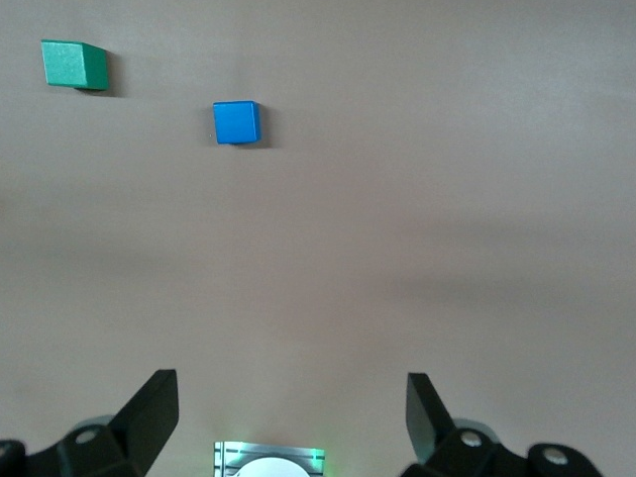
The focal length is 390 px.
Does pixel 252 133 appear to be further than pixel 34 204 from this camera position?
No

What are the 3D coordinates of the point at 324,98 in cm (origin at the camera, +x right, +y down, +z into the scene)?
(0.9, -18.6, 51.9)

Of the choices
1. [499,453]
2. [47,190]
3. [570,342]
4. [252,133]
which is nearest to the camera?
[499,453]

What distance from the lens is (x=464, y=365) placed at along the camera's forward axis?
63.6cm

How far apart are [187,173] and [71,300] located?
28.4 centimetres

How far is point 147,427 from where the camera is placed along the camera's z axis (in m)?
0.124

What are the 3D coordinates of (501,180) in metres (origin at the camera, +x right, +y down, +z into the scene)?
(0.259, -0.082, 0.547)

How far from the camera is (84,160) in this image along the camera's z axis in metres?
0.548

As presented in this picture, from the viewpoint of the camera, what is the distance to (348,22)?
1.615ft

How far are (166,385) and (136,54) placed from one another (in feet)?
1.654

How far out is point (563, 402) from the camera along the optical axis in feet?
2.145

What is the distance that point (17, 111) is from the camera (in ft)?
1.740

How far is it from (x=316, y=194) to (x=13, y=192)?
436 mm

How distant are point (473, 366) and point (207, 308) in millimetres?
441

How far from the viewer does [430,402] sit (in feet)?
0.402

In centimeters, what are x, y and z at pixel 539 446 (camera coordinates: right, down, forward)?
(5.7, 5.4, 9.9)

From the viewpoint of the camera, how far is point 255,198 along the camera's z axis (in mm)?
560

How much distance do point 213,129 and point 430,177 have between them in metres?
0.307

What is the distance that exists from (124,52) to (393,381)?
0.625m

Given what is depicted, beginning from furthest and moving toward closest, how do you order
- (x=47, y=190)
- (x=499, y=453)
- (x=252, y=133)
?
(x=47, y=190) → (x=252, y=133) → (x=499, y=453)

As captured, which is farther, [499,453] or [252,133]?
[252,133]

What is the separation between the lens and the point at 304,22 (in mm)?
493

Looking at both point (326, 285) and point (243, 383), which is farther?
point (243, 383)
